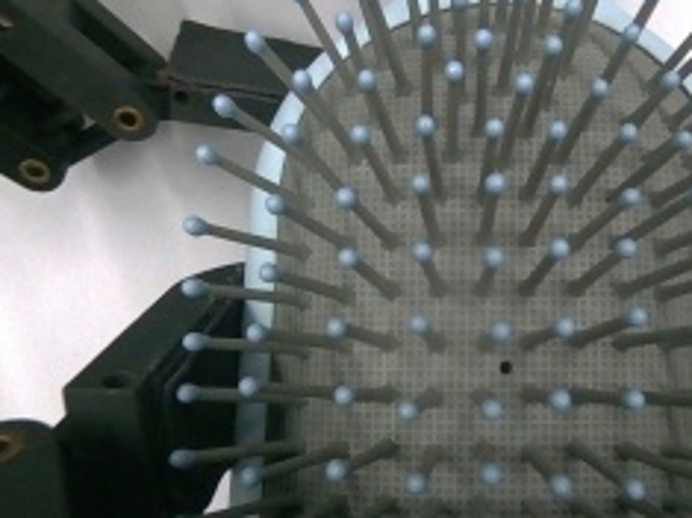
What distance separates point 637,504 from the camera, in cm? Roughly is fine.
Approx. 7 centimeters.

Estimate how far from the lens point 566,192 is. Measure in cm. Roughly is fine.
Approx. 8 centimeters.

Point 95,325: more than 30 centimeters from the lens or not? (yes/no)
No.

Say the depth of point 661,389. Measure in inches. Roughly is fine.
Approx. 3 inches.

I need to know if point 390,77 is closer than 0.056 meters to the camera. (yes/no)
No.

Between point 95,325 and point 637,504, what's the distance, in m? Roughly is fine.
Approx. 0.12 meters.

